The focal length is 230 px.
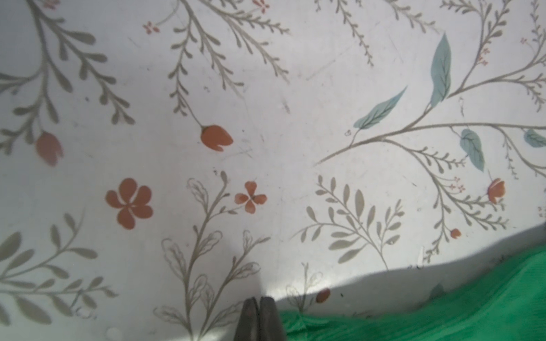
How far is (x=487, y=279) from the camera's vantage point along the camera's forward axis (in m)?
0.121

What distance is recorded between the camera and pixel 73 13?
0.247ft

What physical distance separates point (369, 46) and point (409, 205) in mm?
70

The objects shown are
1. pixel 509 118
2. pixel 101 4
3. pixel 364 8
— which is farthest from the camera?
pixel 509 118

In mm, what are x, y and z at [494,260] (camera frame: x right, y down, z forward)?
(120, 46, 128)

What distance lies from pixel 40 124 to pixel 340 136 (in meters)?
0.111

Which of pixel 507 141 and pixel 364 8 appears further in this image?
pixel 507 141

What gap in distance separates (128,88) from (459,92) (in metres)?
0.143

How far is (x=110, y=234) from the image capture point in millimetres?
83

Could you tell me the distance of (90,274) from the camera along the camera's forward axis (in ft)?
0.271

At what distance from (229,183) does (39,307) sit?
0.082 meters

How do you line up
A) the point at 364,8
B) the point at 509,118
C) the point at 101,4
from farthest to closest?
1. the point at 509,118
2. the point at 364,8
3. the point at 101,4

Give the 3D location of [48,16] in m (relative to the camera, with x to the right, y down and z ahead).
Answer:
(-0.073, -0.047, 0.074)

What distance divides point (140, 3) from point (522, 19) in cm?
16.8

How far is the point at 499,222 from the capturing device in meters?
0.126

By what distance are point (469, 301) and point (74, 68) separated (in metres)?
0.188

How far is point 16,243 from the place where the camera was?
0.250 feet

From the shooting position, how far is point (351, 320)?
0.346 ft

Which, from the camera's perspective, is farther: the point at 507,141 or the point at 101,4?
the point at 507,141

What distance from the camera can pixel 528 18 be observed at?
0.118 meters

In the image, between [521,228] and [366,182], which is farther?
[521,228]

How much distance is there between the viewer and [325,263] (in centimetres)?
10.5

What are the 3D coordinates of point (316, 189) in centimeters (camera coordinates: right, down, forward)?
(1.8, 0.8, 10.1)
